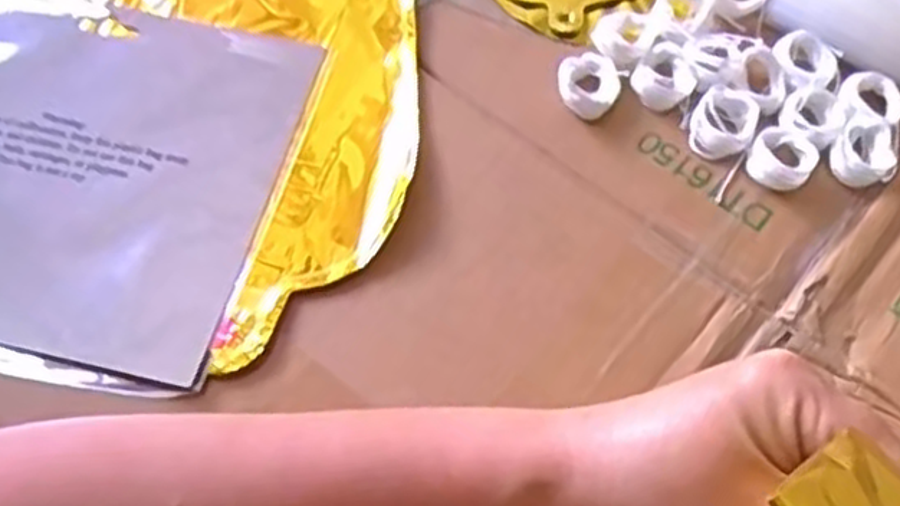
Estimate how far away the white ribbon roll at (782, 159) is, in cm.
39.2
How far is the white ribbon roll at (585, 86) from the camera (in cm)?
40.5
